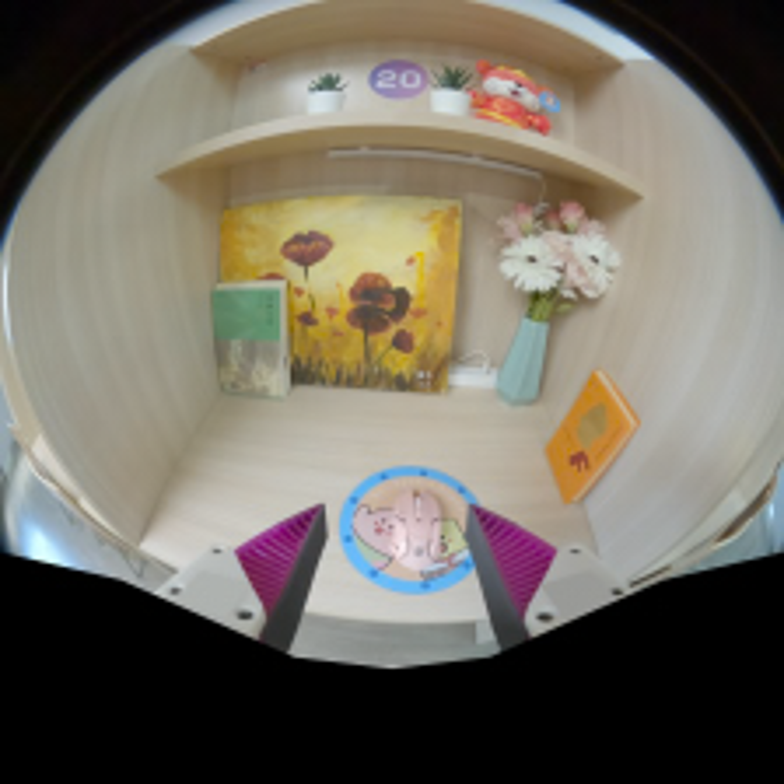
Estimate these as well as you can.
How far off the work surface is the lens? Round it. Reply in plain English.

It's 41 cm up.

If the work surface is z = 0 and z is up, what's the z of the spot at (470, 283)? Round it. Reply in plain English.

It's 22 cm up.

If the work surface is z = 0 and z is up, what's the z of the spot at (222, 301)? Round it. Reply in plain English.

It's 21 cm up.

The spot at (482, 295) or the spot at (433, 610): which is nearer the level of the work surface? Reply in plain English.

The spot at (433, 610) is lower.

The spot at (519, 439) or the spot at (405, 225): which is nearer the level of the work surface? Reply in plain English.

It's the spot at (519, 439).

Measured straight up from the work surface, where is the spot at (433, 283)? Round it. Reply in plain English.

Its height is 23 cm.

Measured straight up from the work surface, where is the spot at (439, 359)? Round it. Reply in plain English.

Its height is 9 cm.

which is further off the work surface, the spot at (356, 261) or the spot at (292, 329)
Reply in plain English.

It's the spot at (356, 261).

